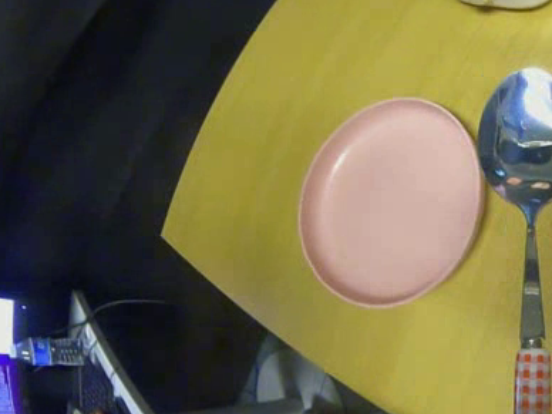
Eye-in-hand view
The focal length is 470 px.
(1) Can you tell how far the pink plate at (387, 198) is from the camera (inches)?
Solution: 16.6 inches
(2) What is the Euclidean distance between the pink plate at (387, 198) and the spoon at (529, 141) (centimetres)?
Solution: 26.6 centimetres
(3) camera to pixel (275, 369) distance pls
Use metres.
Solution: 1.520 metres
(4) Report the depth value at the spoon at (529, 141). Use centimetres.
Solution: 15.7 centimetres
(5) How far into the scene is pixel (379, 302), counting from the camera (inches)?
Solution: 15.2 inches
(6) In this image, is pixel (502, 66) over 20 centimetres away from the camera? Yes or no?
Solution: yes
